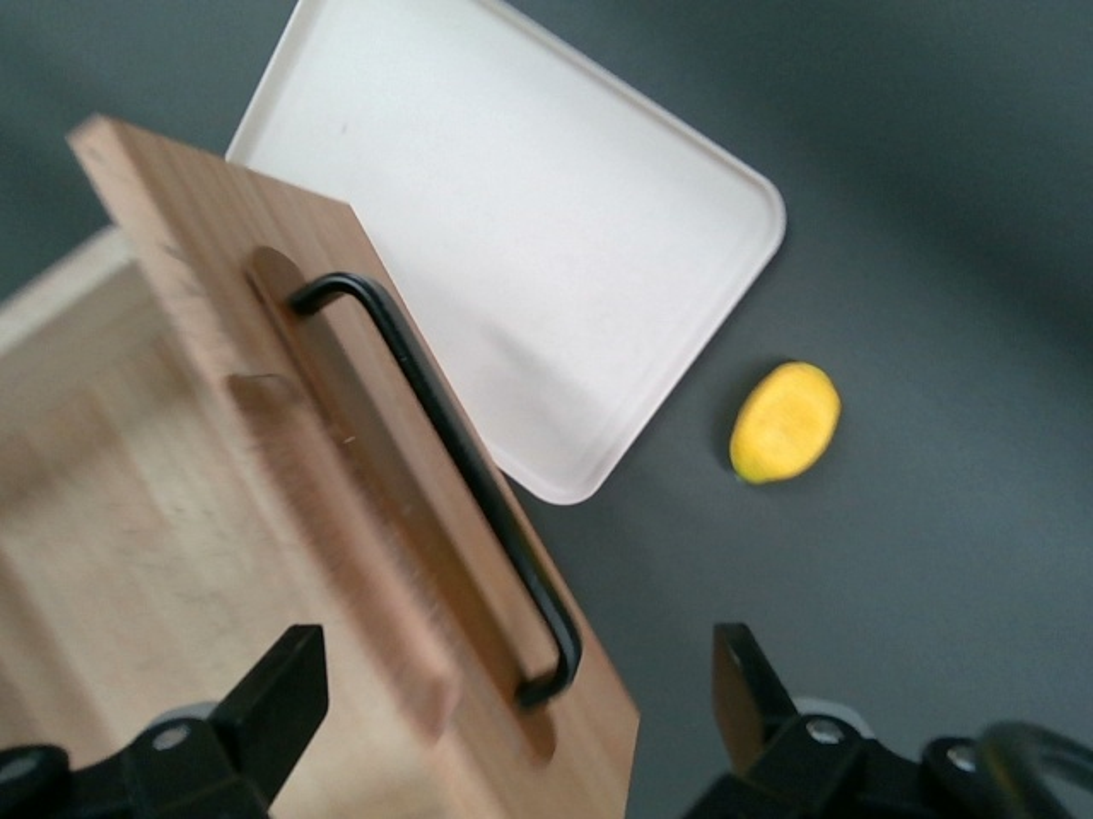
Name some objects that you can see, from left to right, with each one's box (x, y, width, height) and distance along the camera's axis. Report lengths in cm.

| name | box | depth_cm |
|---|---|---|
| wooden drawer | [0, 119, 637, 698] | 31.0 |
| white tray | [229, 0, 557, 503] | 46.7 |
| yellow lemon | [729, 362, 111, 123] | 41.5 |

